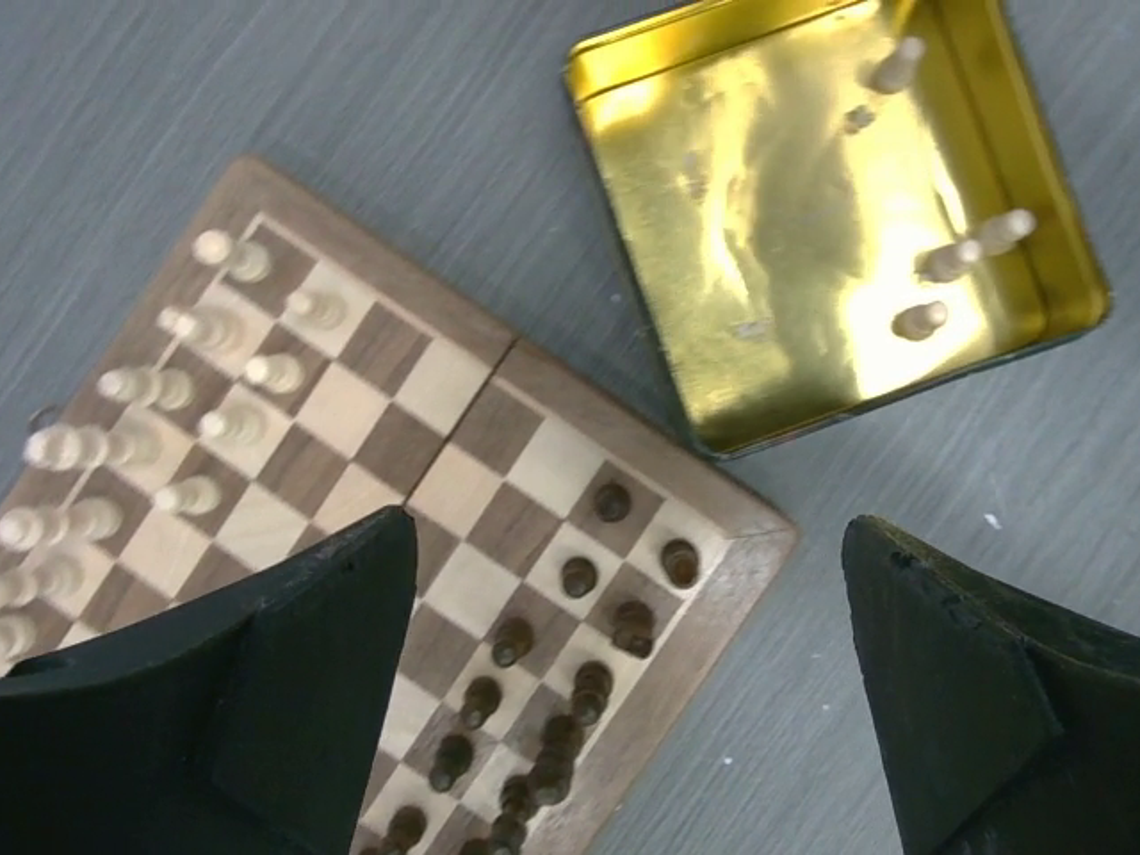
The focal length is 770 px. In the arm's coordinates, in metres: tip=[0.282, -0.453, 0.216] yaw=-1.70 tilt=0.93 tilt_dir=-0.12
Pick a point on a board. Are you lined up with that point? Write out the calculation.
Board: at (437, 419)
Spot straight below the gripper: (639, 501)
Gap right in the picture ≈ -0.084 m
Gap up in the picture ≈ 0.033 m
Picture right, in the arm's axes = (cos(yaw), sin(yaw)) = (cos(-1.70), sin(-1.70)) = (-0.129, -0.992)
Picture up, in the arm's axes = (-sin(yaw), cos(yaw)) = (0.992, -0.129)
Move = gap right × picture right + gap up × picture up = -0.084 × (-0.129, -0.992) + 0.033 × (0.992, -0.129) = (0.044, 0.079) m
Target = tip + move = (0.282, -0.453) + (0.044, 0.079) = (0.326, -0.374) m
Distance to move = √(0.044² + 0.079²) = 0.090 m
Lined up (within 0.02 m)? 0.090 ≥ 0.02, so no
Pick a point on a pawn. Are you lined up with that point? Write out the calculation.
Pawn: at (227, 253)
Spot straight below the gripper: (639, 501)
Gap right in the picture ≈ -0.157 m
Gap up in the picture ≈ 0.094 m
Picture right, in the arm's axes = (cos(yaw), sin(yaw)) = (cos(-1.70), sin(-1.70)) = (-0.129, -0.992)
Picture up, in the arm's axes = (-sin(yaw), cos(yaw)) = (0.992, -0.129)
Move = gap right × picture right + gap up × picture up = -0.157 × (-0.129, -0.992) + 0.094 × (0.992, -0.129) = (0.114, 0.144) m
Target = tip + move = (0.282, -0.453) + (0.114, 0.144) = (0.396, -0.309) m
Distance to move = √(0.114² + 0.144²) = 0.184 m
Lined up (within 0.02 m)? 0.184 ≥ 0.02, so no
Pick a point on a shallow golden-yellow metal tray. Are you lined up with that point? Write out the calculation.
Shallow golden-yellow metal tray: at (793, 179)
Spot straight below the gripper: (639, 501)
Gap right in the picture ≈ 0.068 m
Gap up in the picture ≈ 0.141 m
Picture right, in the arm's axes = (cos(yaw), sin(yaw)) = (cos(-1.70), sin(-1.70)) = (-0.129, -0.992)
Picture up, in the arm's axes = (-sin(yaw), cos(yaw)) = (0.992, -0.129)
Move = gap right × picture right + gap up × picture up = 0.068 × (-0.129, -0.992) + 0.141 × (0.992, -0.129) = (0.131, -0.086) m
Target = tip + move = (0.282, -0.453) + (0.131, -0.086) = (0.413, -0.539) m
Distance to move = √(0.131² + (-0.086)²) = 0.157 m
Lined up (within 0.02 m)? 0.157 ≥ 0.02, so no
